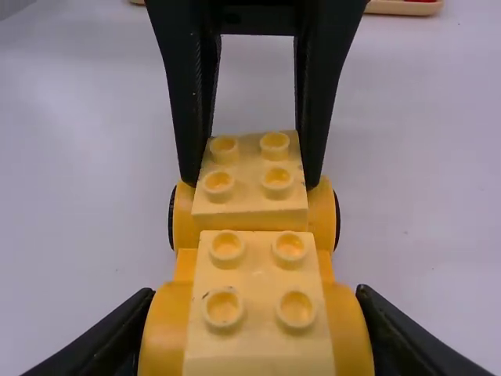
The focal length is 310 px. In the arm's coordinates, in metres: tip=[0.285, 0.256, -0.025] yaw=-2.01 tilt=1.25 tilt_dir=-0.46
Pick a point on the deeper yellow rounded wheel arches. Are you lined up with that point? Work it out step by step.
Deeper yellow rounded wheel arches: pixel (167, 330)
Spot straight below the gripper: (253, 304)
Gap right in the picture ~ -0.021 m
Gap up in the picture ~ -0.015 m
Picture right, in the arm's axes = (cos(yaw), sin(yaw)) = (cos(-2.01), sin(-2.01)) = (-0.425, -0.905)
Picture up, in the arm's axes = (-sin(yaw), cos(yaw)) = (0.905, -0.425)
Move = gap right * picture right + gap up * picture up = -0.021 * (-0.425, -0.905) + (-0.015) * (0.905, -0.425) = (-0.005, 0.025) m
New position = tip + move = (0.285, 0.256) + (-0.005, 0.025) = (0.280, 0.281) m
Distance to move = sqrt((-0.005)**2 + 0.025**2) = 0.025 m
Lined up (within 0.02 m)? 0.025 >= 0.02, so no
